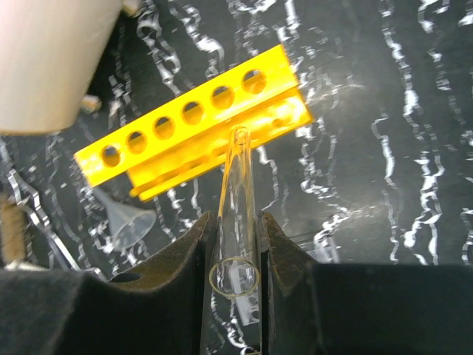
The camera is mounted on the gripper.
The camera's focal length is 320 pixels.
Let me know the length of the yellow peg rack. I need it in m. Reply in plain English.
Taking its longest dimension, the yellow peg rack measures about 0.226 m.
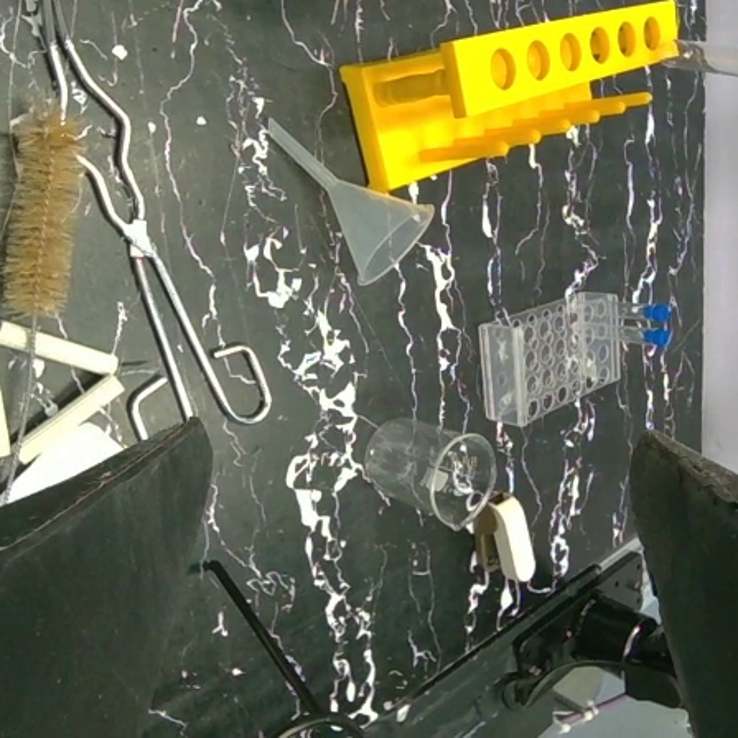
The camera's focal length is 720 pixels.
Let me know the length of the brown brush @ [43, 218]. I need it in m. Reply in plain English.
Taking its longest dimension, the brown brush @ [43, 218] measures about 0.095 m.
